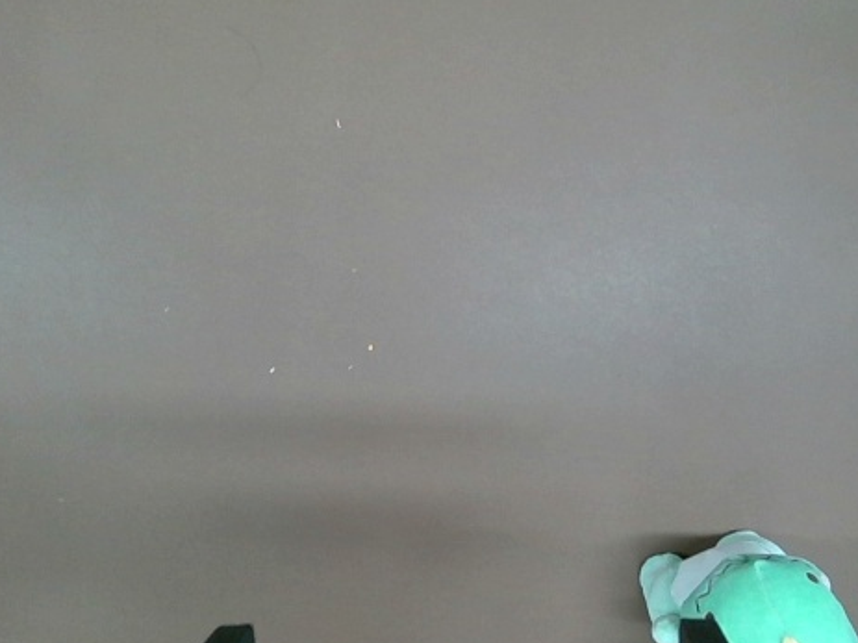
Left/right offset of the plush toy with respect to the end effector in cm? Round it. Digits only. Count right as positive.
+15
From the fingertips, how far forward (along the gripper axis) is the plush toy in cm? Round it. Digits only.
23
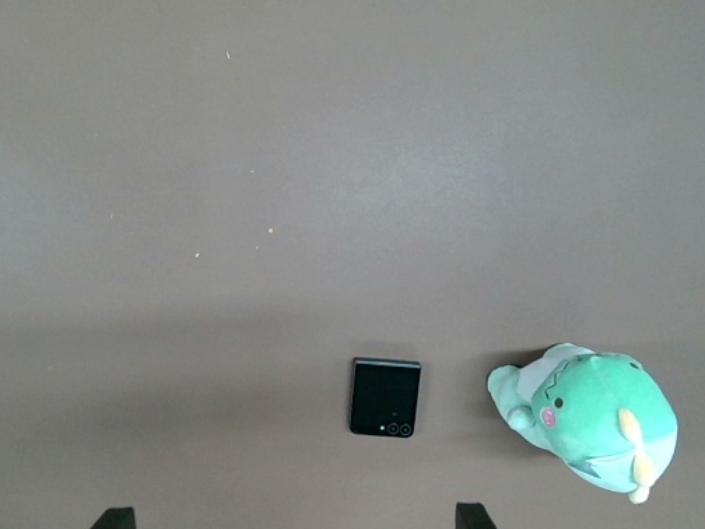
Left/right offset of the phone with respect to the end effector in cm? Round it. Digits only. Positive means right.
+7
From the fingertips, how far forward (along the gripper axis) is the phone in cm? Round it. Digits only.
41
